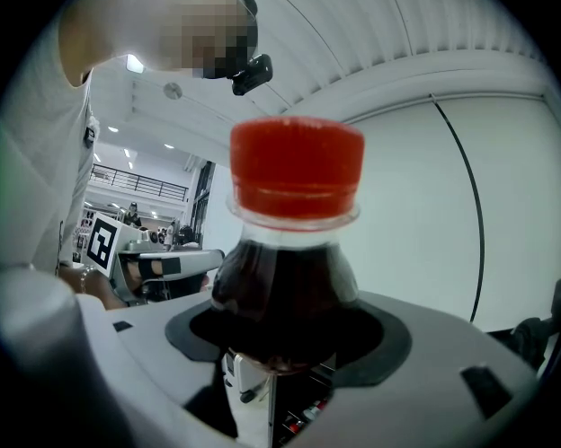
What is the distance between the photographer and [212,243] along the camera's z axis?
2.520 metres

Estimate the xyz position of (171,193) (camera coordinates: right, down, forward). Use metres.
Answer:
(-5.192, -1.436, 5.387)

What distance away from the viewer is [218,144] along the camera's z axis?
195.1cm

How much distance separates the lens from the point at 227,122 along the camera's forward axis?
1532 millimetres

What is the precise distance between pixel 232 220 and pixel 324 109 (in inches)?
73.64

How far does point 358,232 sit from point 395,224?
0.287 meters

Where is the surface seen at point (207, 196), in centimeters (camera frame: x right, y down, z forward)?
(-240.2, -90.9, 410.6)

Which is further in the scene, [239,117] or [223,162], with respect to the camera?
[223,162]

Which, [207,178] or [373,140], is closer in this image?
[373,140]

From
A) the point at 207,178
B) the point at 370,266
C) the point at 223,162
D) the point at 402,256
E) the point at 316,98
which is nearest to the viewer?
the point at 402,256

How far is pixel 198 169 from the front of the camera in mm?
5592

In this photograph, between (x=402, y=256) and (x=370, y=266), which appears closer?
(x=402, y=256)

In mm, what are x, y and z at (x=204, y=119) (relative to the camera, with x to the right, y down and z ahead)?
(-1032, -1406, 1428)

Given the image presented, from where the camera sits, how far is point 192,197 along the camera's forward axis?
5445mm

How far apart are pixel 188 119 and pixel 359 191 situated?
2265mm

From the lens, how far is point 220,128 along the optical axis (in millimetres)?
1636

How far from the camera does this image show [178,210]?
5604mm

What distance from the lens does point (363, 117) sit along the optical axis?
964mm

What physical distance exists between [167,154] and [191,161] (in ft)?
4.285

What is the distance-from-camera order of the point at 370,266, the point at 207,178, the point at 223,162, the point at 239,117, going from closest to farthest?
the point at 370,266 < the point at 239,117 < the point at 223,162 < the point at 207,178

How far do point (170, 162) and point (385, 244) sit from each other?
8183mm

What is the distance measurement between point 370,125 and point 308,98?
2.376 feet

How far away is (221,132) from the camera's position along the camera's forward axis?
1711 mm
